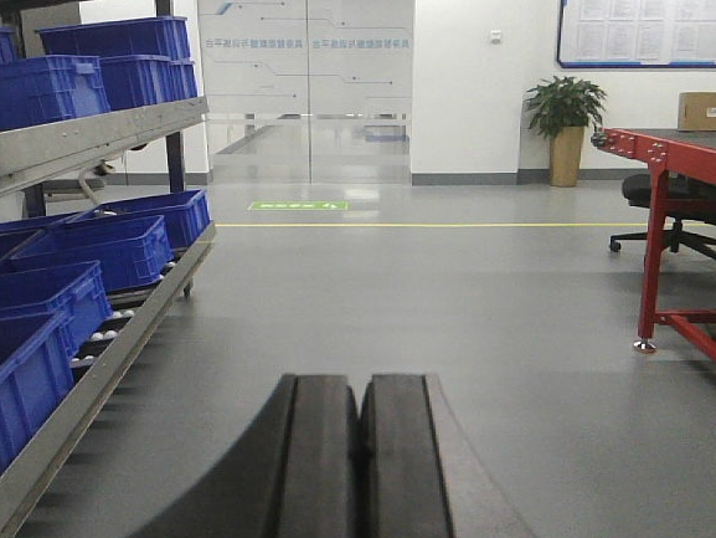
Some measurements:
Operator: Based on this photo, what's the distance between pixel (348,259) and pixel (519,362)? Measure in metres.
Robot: 1.371 metres
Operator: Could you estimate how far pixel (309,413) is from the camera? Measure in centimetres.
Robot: 9.9 centimetres
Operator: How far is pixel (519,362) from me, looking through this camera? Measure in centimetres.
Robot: 217.8 centimetres
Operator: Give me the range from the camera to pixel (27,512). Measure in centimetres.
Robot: 103.8 centimetres
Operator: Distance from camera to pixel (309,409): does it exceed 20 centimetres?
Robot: no
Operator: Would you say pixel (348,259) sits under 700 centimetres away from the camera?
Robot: yes
